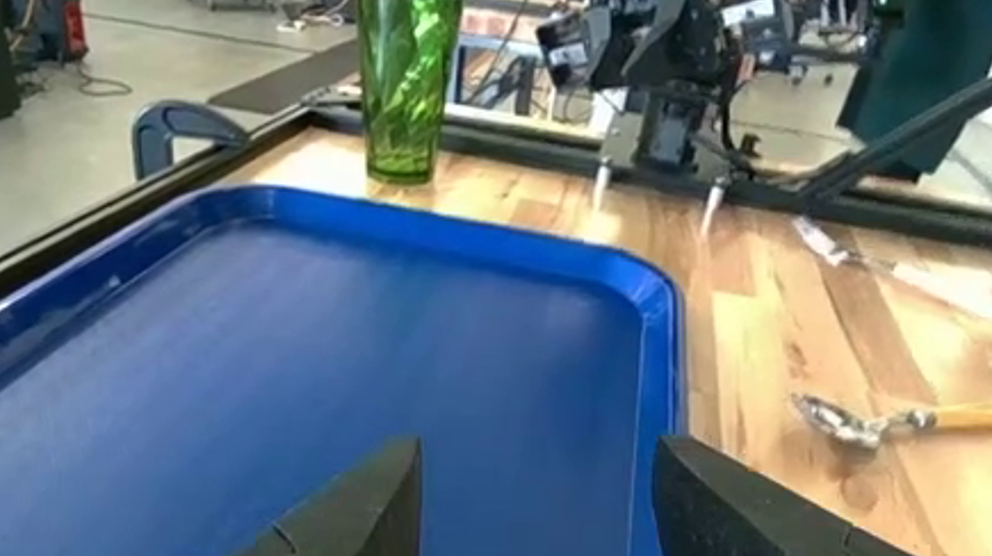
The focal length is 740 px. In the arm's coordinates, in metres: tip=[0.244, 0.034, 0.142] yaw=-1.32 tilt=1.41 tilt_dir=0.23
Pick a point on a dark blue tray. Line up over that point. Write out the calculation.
Dark blue tray: pixel (76, 450)
Going straight down, the gripper lands: below the image
Gap right in the image: about -0.175 m
Gap up in the image: about 0.174 m
Image right, in the arm's axes = (cos(yaw), sin(yaw)) = (cos(-1.32), sin(-1.32)) = (0.248, -0.969)
Image up, in the arm's axes = (-sin(yaw), cos(yaw)) = (0.969, 0.248)
Move = gap right * image right + gap up * image up = -0.175 * (0.248, -0.969) + 0.174 * (0.969, 0.248) = (0.125, 0.213) m
Goal = tip + move = (0.244, 0.034) + (0.125, 0.213) = (0.369, 0.247) m
Length of the move = sqrt(0.125^2 + 0.213^2) = 0.247 m
Lined up before the move (within 0.02 m)? 0.247 >= 0.02, so no
